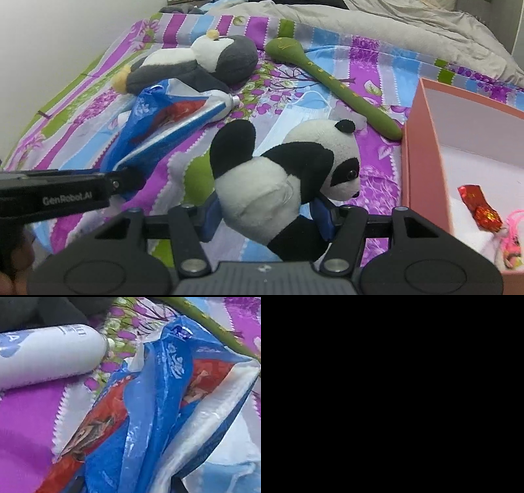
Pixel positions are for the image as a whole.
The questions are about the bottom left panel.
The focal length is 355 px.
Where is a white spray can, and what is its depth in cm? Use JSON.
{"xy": [7, 365], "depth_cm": 33.3}
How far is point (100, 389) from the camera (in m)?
0.41
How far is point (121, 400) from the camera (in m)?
0.16
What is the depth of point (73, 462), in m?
0.15
